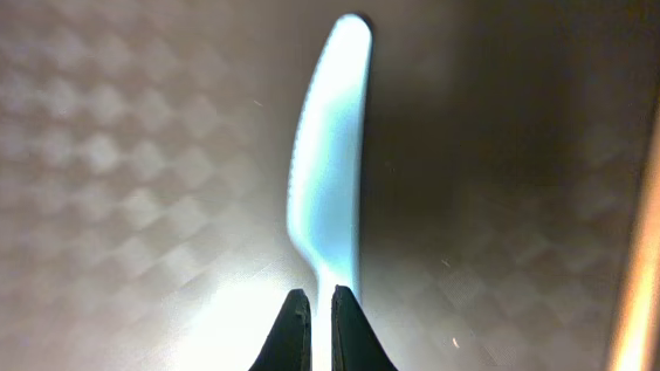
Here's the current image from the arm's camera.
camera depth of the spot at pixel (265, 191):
5.2 in
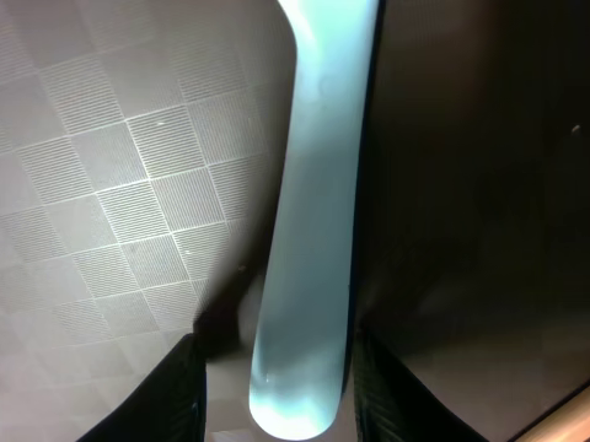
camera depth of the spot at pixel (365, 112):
2.9 in
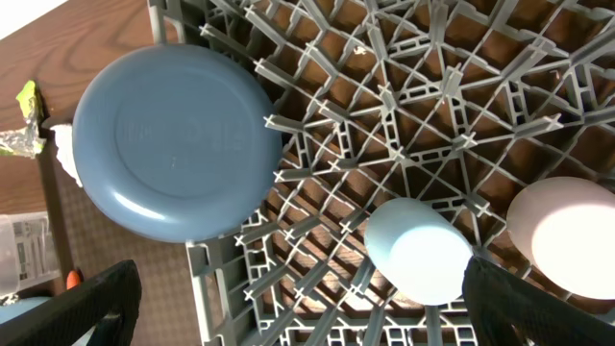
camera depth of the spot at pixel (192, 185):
11.1 in
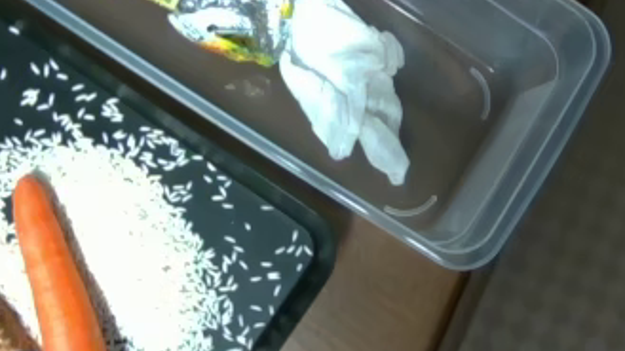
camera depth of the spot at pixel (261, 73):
14.1 in
